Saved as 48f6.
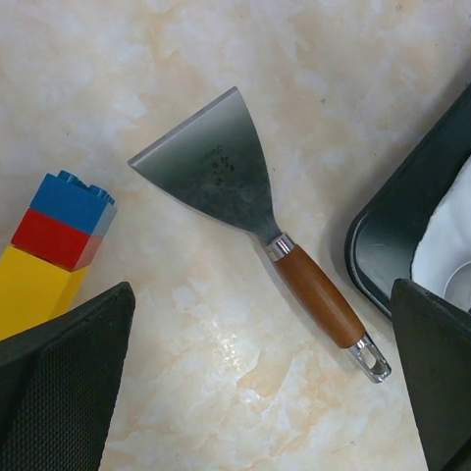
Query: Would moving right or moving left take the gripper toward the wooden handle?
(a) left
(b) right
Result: b
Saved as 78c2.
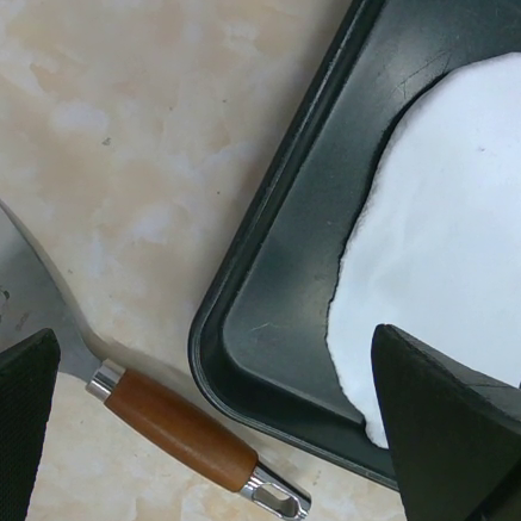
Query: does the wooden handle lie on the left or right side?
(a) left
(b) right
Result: a
